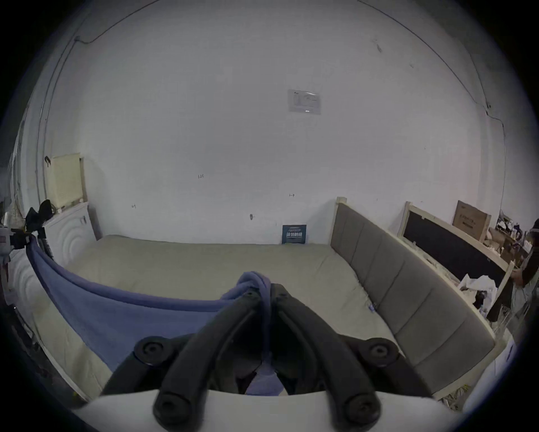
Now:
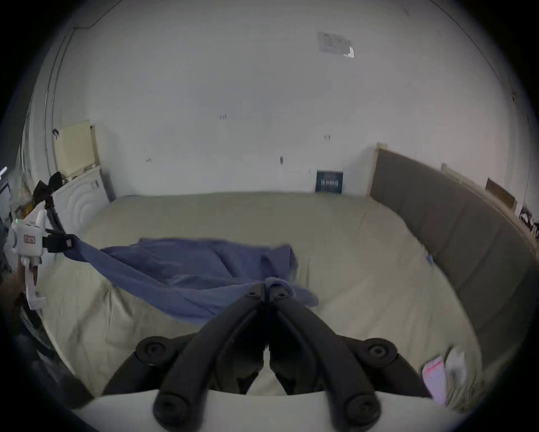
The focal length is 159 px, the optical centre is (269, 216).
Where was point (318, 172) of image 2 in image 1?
[284, 226]
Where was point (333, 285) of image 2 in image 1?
hidden
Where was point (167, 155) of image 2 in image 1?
[150, 203]
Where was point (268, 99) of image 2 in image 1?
[240, 162]
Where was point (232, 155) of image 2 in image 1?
[208, 211]
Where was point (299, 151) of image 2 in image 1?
[266, 208]
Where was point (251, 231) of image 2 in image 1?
[224, 285]
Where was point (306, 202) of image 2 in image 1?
[272, 253]
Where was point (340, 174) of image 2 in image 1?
[304, 226]
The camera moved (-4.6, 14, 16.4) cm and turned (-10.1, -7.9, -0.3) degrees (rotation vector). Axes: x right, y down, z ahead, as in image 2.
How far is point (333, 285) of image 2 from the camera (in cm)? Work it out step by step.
Same point in image 1: hidden, so can't triangulate
Depth by eye ≈ 36.1 cm
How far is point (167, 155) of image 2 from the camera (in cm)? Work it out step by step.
Same point in image 1: (150, 203)
Lens distortion: too large to triangulate
Depth by eye ≈ 89.7 cm
